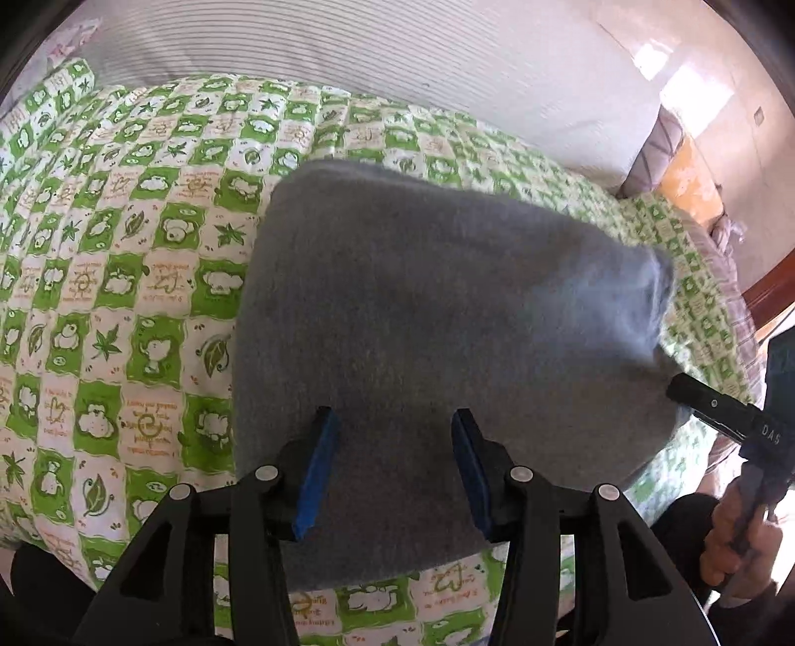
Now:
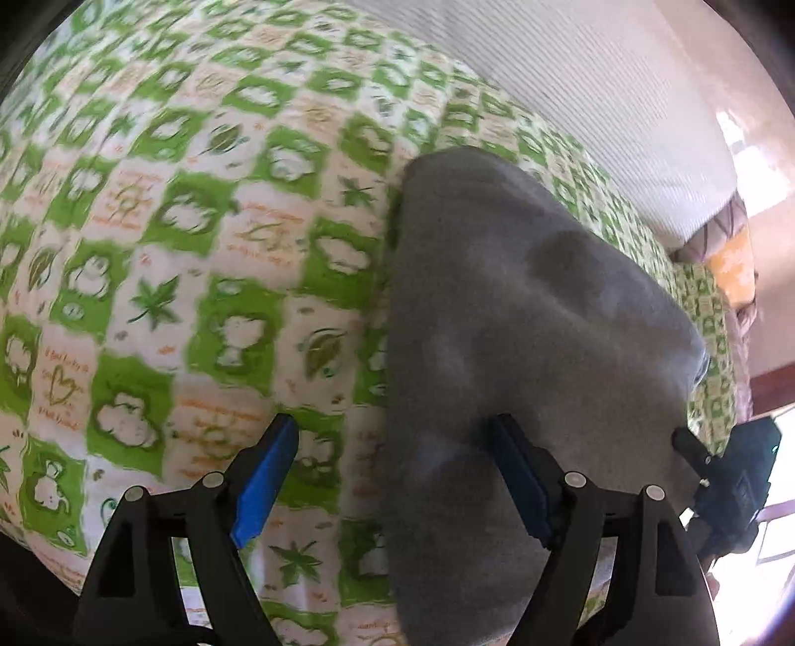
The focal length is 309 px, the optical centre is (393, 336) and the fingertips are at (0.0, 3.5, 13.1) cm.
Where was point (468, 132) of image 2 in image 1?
[334, 149]
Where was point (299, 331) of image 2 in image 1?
[196, 341]
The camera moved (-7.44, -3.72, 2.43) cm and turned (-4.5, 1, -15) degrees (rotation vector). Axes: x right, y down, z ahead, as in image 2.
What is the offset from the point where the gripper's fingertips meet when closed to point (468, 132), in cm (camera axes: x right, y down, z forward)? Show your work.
In image 1: (334, 149)
Lens distortion: too large to triangulate
Depth by eye ≈ 21.5 cm
Right of the camera ≈ 6.4 cm
Down from the camera ≈ -17.3 cm
Offset = (right, down, depth) - fingertips = (6.4, -17.3, 21.5) - (0.0, 3.5, 13.1) = (6.4, -20.8, 8.4) cm
If I closed now, would that point be between the fingertips? no
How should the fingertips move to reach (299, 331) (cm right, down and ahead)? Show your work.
In image 1: (196, 341)
Lens distortion: too large to triangulate
Depth by eye ≈ 12.5 cm
Right of the camera = (x - centre x) * depth / focal length = (299 - 393) * 12.5 / 309 = -3.8 cm
Down from the camera = (y - centre y) * depth / focal length = (331 - 336) * 12.5 / 309 = -0.2 cm
Offset = (right, down, depth) - fingertips = (-3.8, -0.2, 12.5) - (0.0, 3.5, 13.1) = (-3.8, -3.7, -0.6) cm
If I closed now, would that point be between the fingertips? no
